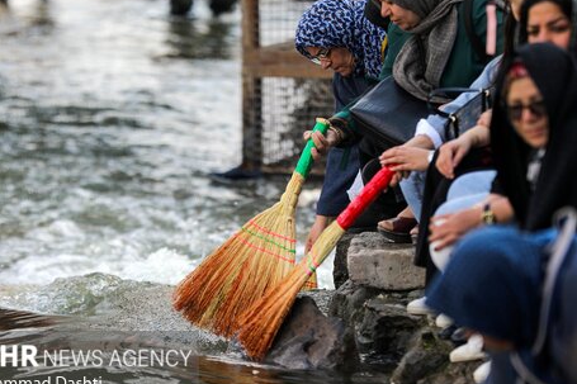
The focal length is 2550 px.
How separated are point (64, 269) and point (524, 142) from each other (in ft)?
27.9

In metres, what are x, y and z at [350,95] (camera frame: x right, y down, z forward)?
(0.29, -0.44, 11.72)

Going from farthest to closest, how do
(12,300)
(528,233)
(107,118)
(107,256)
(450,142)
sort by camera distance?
(107,118), (107,256), (12,300), (450,142), (528,233)

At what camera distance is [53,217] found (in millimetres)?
18154

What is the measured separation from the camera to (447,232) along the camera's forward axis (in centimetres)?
803

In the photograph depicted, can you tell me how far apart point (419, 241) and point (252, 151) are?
10.3 meters

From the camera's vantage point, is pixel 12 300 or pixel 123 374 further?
pixel 12 300

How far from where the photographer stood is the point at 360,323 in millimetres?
10559

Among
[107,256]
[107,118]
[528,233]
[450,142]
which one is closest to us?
[528,233]

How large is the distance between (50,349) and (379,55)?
2193 mm

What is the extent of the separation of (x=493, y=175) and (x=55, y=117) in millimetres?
16764

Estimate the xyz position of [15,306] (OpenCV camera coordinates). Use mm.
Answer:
(-1375, 576, 12851)

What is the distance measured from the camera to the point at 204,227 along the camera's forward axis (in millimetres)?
17581

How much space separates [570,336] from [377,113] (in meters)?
4.92

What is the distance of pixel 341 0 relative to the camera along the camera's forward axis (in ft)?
37.3

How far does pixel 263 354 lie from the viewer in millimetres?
10232

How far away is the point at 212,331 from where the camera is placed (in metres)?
10.7

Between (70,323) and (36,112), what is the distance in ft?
47.8

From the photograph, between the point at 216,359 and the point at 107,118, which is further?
the point at 107,118

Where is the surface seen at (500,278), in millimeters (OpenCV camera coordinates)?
(465, 189, 5590)

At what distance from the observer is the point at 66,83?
28958 mm

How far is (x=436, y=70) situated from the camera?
33.6ft
